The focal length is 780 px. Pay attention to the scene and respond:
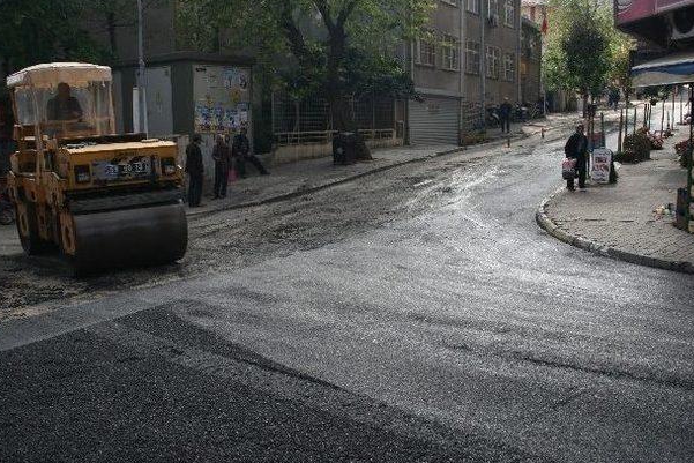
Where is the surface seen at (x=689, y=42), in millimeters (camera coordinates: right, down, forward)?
(6502, -3590, 14715)

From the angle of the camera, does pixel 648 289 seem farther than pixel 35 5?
No

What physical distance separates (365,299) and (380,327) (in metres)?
1.29

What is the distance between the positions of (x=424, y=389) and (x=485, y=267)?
541cm

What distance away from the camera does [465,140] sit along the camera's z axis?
36730mm

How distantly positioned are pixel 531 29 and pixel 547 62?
13.3m

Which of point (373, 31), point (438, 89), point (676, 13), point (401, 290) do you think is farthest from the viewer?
point (438, 89)

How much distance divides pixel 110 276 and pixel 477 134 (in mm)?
29227

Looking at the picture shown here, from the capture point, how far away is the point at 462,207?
17.6 meters

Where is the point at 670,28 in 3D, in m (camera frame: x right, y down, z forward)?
(6.48, -4.08, 15.57)

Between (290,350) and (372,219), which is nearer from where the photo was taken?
(290,350)

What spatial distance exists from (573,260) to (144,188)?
6494 mm

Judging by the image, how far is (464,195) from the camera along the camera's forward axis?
764 inches

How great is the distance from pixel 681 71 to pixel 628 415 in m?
8.57

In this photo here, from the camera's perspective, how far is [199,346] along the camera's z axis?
7.35 meters

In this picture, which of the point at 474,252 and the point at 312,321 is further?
the point at 474,252

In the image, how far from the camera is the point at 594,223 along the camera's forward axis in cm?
1455

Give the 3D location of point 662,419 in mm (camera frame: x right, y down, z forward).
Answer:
(2195, 1311, 5387)

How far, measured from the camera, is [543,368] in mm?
6550

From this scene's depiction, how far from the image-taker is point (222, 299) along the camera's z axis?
9.34 meters

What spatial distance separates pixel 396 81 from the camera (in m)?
33.0

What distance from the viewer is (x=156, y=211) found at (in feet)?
37.2

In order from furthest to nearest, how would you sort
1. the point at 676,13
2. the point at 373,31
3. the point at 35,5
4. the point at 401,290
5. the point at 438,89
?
the point at 438,89 → the point at 373,31 → the point at 35,5 → the point at 676,13 → the point at 401,290
